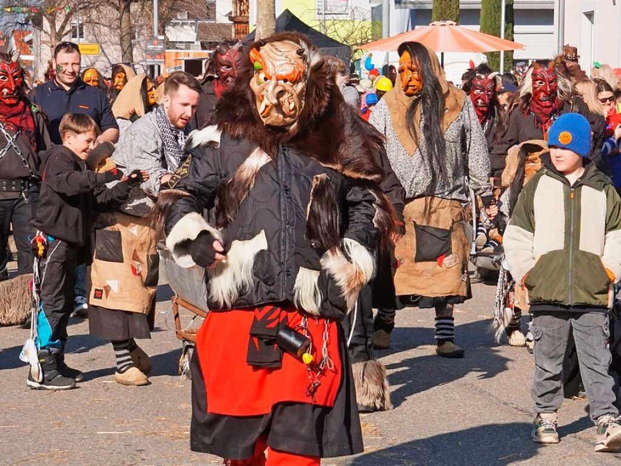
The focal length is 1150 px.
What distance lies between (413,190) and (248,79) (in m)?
3.43

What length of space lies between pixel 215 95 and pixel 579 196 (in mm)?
4226

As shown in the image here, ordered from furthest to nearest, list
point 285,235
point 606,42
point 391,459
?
point 606,42 > point 391,459 > point 285,235

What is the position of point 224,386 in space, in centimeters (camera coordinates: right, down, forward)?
(-31, 55, 414)

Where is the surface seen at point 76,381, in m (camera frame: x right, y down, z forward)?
(-1.51, 0.96, 7.41)

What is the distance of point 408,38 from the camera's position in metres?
18.1

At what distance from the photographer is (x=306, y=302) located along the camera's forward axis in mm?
4105

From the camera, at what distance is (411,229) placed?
7.72 meters

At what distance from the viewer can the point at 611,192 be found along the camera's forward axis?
5914mm

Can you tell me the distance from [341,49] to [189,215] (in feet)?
58.2

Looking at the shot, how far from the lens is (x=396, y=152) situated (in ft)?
24.8

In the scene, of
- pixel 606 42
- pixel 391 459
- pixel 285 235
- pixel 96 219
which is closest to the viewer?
pixel 285 235

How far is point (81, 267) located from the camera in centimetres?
1066

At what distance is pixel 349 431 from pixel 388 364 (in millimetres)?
3823

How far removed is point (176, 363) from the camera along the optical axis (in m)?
8.02

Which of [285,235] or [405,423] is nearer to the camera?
[285,235]

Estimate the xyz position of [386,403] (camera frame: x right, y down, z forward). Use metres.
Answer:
(0.44, 0.98, 6.64)

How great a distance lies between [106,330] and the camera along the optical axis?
7313mm

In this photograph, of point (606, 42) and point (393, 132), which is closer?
point (393, 132)

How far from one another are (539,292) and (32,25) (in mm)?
49301

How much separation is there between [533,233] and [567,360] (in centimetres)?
77

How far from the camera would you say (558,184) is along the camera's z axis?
5.95 metres
